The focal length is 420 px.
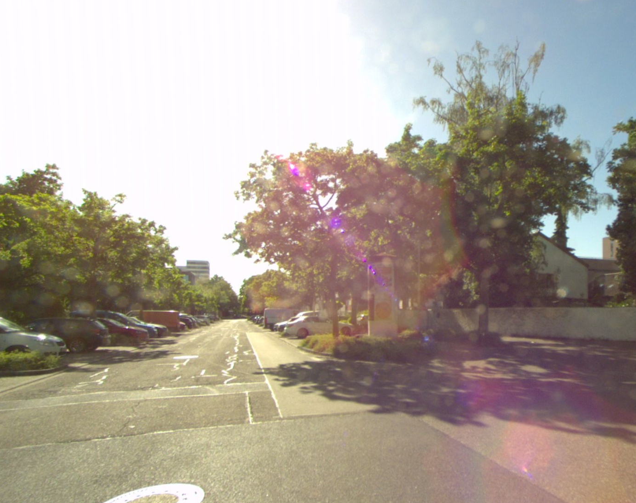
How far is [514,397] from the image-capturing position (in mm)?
7446

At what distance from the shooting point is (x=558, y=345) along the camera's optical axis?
1598cm

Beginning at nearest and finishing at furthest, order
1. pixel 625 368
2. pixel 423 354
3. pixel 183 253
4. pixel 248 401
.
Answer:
1. pixel 248 401
2. pixel 625 368
3. pixel 423 354
4. pixel 183 253

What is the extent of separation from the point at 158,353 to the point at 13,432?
13.3m

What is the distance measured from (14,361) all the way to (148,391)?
4892 millimetres

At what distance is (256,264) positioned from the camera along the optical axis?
62.0 feet

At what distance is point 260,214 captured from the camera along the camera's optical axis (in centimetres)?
1844

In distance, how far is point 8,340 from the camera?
14055mm

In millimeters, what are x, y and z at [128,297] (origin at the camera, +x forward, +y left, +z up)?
(63494, 24680, -6650)

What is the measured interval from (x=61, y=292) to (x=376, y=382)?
44.5 metres

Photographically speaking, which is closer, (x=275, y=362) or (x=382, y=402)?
(x=382, y=402)

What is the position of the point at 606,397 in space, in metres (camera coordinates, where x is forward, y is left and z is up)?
(7.09, -5.74, -2.84)

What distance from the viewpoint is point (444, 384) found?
30.4 feet

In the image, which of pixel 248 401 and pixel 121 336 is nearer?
pixel 248 401

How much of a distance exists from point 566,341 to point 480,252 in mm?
7217

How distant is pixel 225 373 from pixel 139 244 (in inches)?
549

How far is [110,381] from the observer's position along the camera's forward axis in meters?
11.4

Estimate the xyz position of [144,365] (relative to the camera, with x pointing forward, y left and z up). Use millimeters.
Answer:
(14764, 5429, -3767)

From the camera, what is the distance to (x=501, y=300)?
72.3 ft

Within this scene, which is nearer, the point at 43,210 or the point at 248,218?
the point at 43,210

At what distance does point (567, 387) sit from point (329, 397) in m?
5.40

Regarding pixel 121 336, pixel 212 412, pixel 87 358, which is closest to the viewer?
pixel 212 412

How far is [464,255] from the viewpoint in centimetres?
1588
